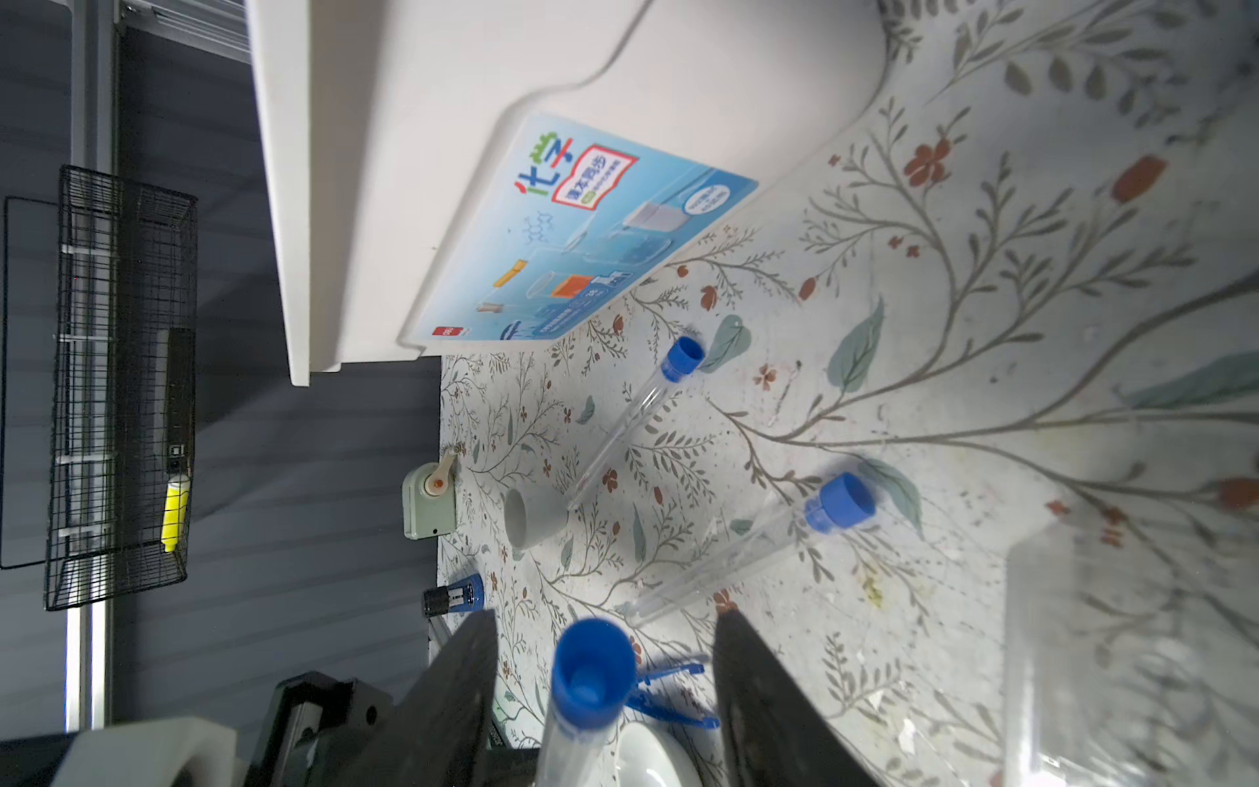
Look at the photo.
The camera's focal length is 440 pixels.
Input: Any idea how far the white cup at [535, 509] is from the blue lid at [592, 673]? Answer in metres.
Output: Around 0.238 m, point to point.
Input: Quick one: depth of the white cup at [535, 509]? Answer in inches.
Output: Looks like 12.3 in.
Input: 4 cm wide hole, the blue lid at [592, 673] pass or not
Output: yep
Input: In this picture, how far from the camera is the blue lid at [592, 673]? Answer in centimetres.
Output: It's 8.1 cm away.
